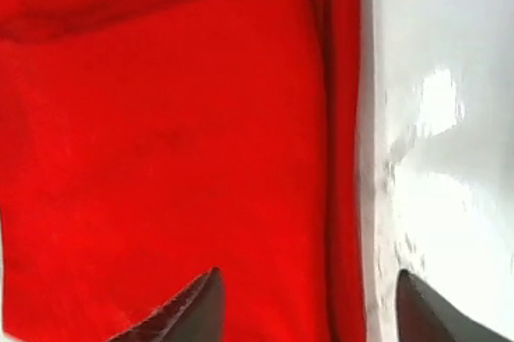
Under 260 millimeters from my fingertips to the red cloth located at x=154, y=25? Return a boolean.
True
